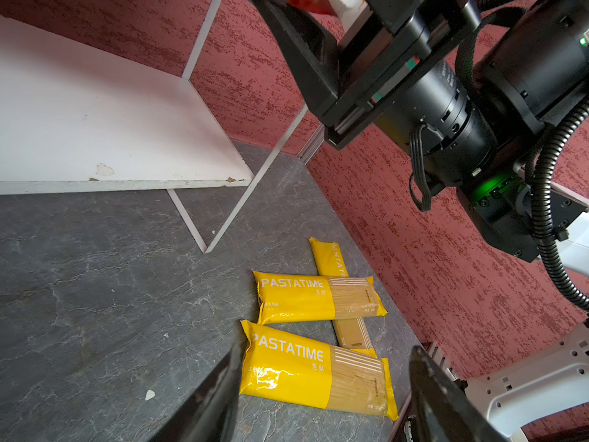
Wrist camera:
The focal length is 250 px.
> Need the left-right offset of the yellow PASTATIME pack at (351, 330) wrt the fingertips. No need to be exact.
About 6cm right.
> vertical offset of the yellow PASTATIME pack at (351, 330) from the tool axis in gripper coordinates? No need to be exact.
It's 32cm down.
